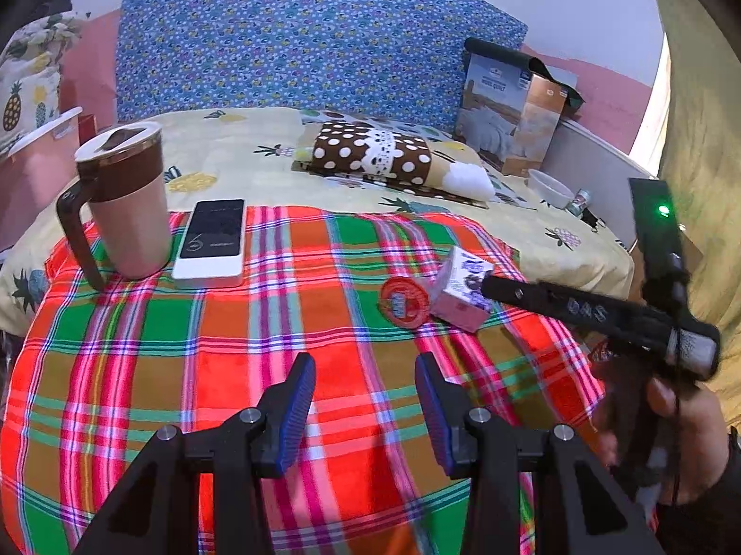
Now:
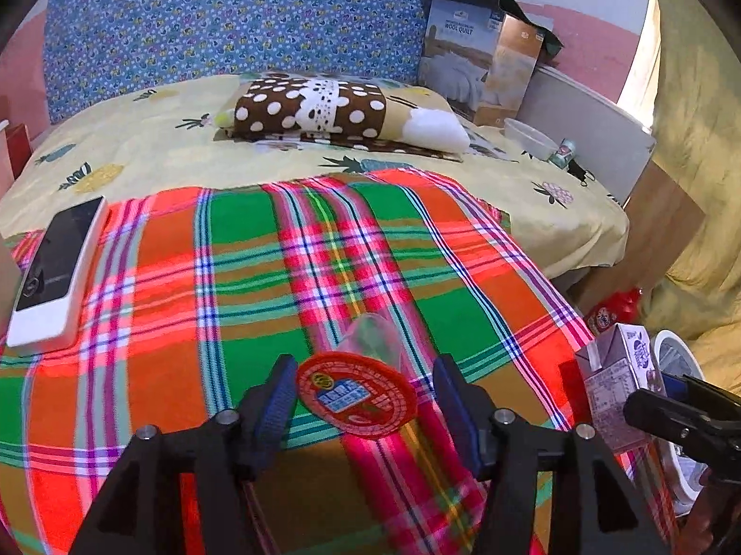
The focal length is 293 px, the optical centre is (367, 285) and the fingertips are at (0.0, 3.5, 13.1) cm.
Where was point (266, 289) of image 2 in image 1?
[376, 270]
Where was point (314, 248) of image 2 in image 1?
[399, 253]
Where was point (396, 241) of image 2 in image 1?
[441, 256]
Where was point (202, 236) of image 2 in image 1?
[334, 238]
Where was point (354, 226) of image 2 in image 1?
[420, 244]
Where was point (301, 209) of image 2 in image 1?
[391, 232]
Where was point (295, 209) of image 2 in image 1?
[387, 232]
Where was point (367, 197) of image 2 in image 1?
[425, 230]
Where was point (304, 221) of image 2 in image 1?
[393, 239]
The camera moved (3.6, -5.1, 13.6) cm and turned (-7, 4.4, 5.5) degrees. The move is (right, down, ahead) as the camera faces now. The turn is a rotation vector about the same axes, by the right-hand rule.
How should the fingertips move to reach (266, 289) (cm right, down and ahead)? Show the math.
Match in image 1: (376, 270)
Lens distortion: small
With the camera's turn undone = (376, 270) rotated by (7, -4.4, -5.5) degrees = (350, 234)
Parallax in x = 350 - 266 = 84 px
Pixels from centre = 350 - 367 = -17 px
Depth = (focal length * move right - pixels from centre * move ahead) / parallax = (293 * 3.6 - (-17) * 13.6) / 84 = (1054.8 - (-231.2)) / 84 = 1286 / 84 = 15.3 cm
Right of the camera: about -5.5 cm
Down from the camera: about 0.2 cm
Offset = (right, down, depth) - fingertips = (-5.5, 0.2, 15.3) - (0.0, 3.5, 13.1) = (-5.5, -3.3, 2.2) cm
Between the fingers? no
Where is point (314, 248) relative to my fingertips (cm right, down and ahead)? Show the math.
Match in image 1: (399, 253)
Lens distortion: small
With the camera's turn undone = (399, 253) rotated by (7, -4.4, -5.5) degrees = (372, 214)
Parallax in x = 372 - 314 = 58 px
Pixels from centre = 372 - 367 = 5 px
Depth = (focal length * move right - pixels from centre * move ahead) / parallax = (293 * 3.6 - 5 * 13.6) / 58 = (1054.8 - 68) / 58 = 986.8 / 58 = 17.0 cm
Right of the camera = (x - centre x) * depth / focal length = (314 - 367) * 17.0 / 293 = -3.1 cm
Down from the camera = (y - centre y) * depth / focal length = (248 - 285) * 17.0 / 293 = -2.1 cm
Offset = (right, down, depth) - fingertips = (-3.1, -2.1, 17.0) - (0.0, 3.5, 13.1) = (-3.1, -5.6, 3.9) cm
Between the fingers? no
